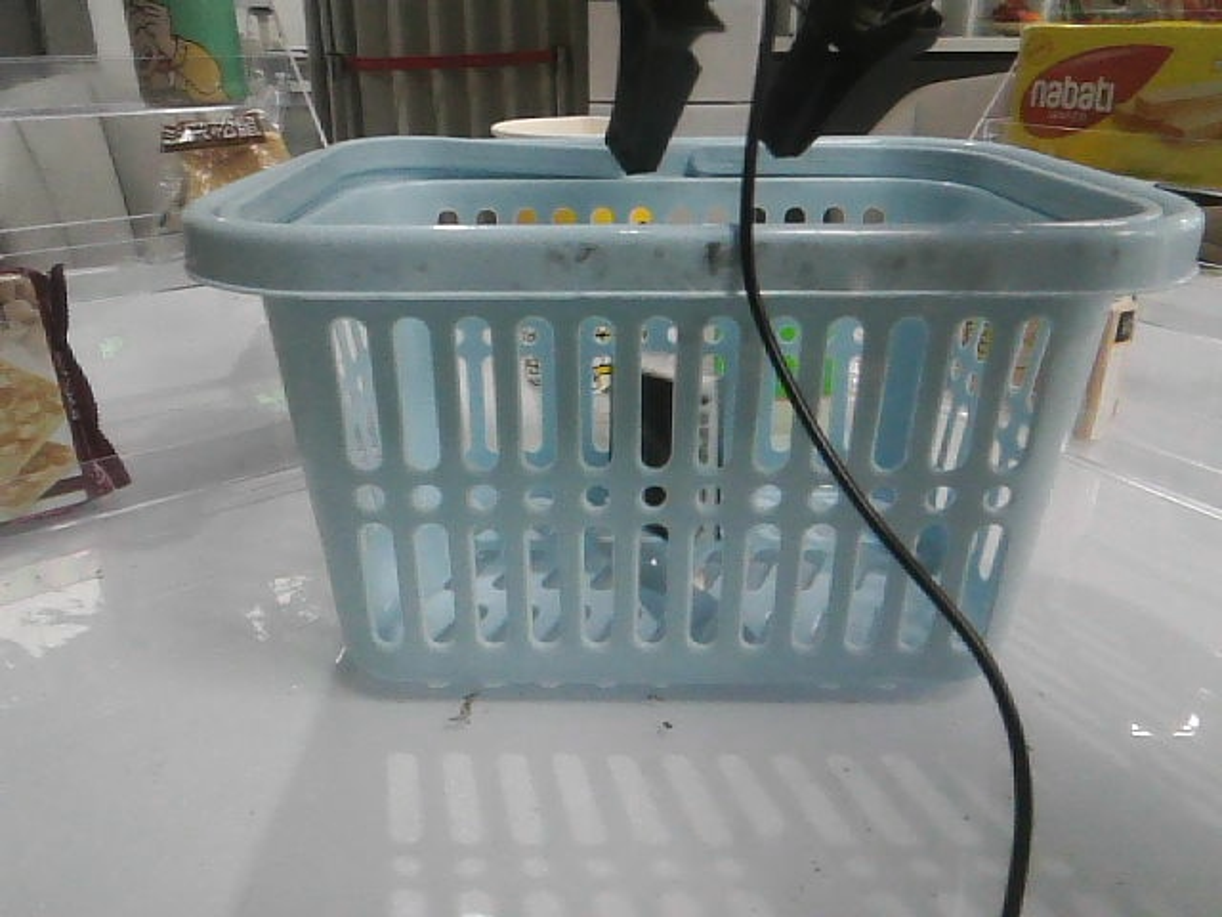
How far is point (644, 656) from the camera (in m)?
0.344
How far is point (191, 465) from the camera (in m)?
0.548
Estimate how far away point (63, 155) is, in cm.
152.3
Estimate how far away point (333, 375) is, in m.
0.297
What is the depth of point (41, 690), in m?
0.365
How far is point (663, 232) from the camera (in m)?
0.256
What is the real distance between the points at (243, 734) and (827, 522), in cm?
22.3
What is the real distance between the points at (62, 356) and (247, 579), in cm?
15.7
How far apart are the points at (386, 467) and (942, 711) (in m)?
0.223
